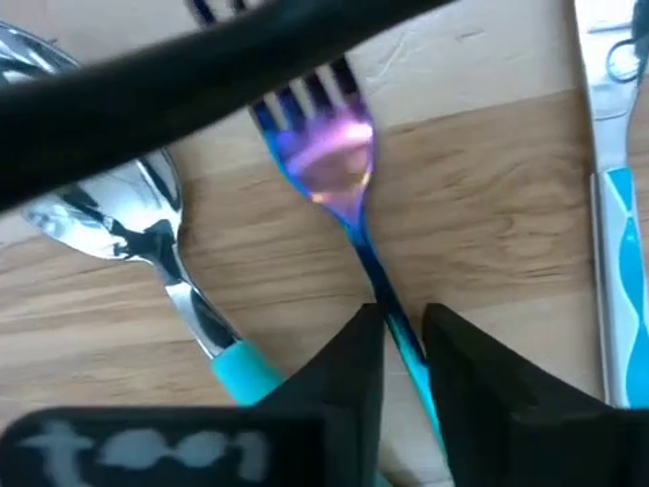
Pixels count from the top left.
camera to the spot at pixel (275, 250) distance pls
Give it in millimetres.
~91 millimetres
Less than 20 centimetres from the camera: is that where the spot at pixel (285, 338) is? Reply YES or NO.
YES
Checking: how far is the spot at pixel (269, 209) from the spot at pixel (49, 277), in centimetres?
~4.9 centimetres
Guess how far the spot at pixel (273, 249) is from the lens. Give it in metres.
~0.091 metres
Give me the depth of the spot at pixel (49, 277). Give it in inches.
~3.8 inches
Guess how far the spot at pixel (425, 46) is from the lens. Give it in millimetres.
~77 millimetres
